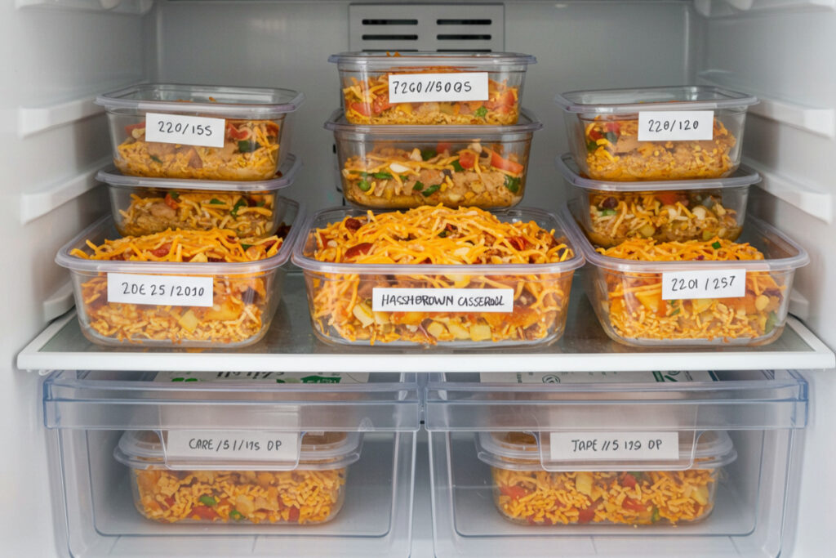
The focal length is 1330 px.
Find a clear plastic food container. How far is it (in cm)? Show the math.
Position in the image: (436, 286)
Endpoints: (305, 281), (568, 293)
Apparent span = sqrt((568 - 305)^2 + (293 - 281)^2) = 263 px
Actual span ≈ 21.0 cm
Distance = focal length * actual span / apparent span = 1330 * 21.0 / 263 = 106.2 cm
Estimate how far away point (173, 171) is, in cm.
114.3
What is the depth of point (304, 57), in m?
1.317
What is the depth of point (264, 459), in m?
1.114
